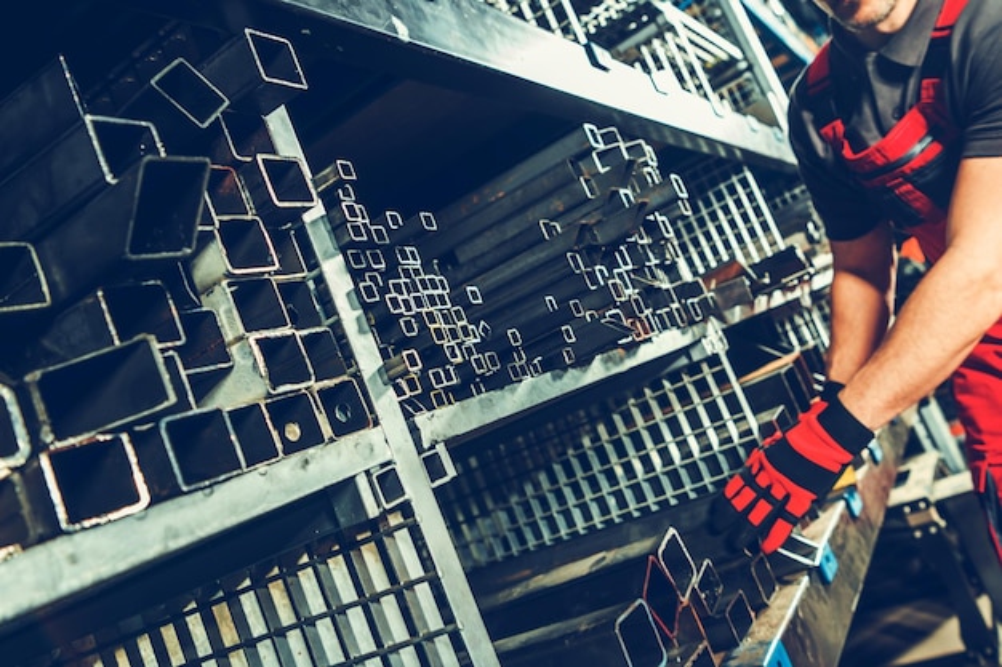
How far back is the spot at column 540, row 522 relative to the red and black work glove located at column 788, row 475, as seen by the camera?
A: 0.23 m B: 0.14 m C: 0.38 m
Answer:
C: 0.38 m
What's the range from the camera to the black t-shirt sleeve located at column 828, row 178?
A: 3.59 m B: 1.79 m
Answer:
B: 1.79 m
Check whether the distance from the camera to the spot at column 937, row 202 is below 1 m.
A: Yes B: No
Answer:
B: No
I'm wondering how far the red and black work glove located at column 788, row 475 is from the black t-shirt sleeve located at column 828, row 178.
A: 0.28 m B: 0.50 m
Answer:
B: 0.50 m
Depth reading at the spot at column 7, row 418?
A: 0.93 m B: 0.46 m
Answer:
A: 0.93 m
